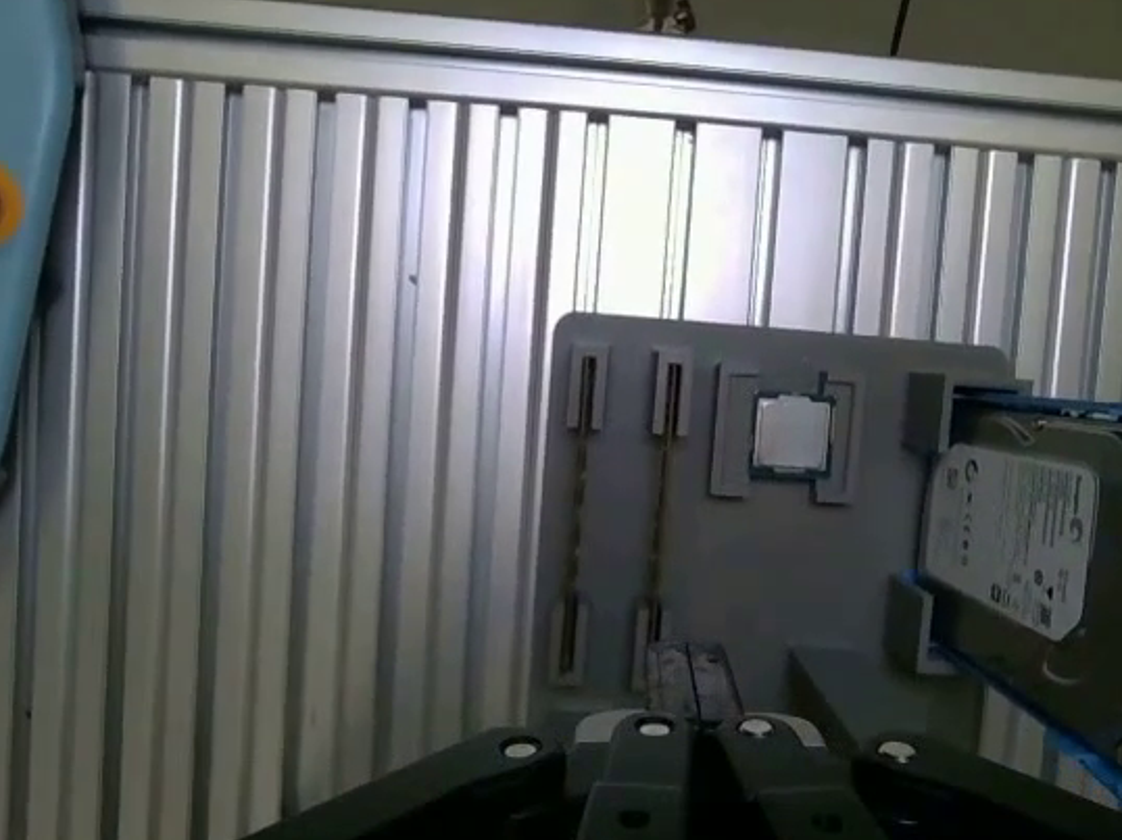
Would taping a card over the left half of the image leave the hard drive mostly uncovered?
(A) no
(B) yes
B
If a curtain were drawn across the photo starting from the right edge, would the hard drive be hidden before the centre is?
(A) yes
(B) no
A
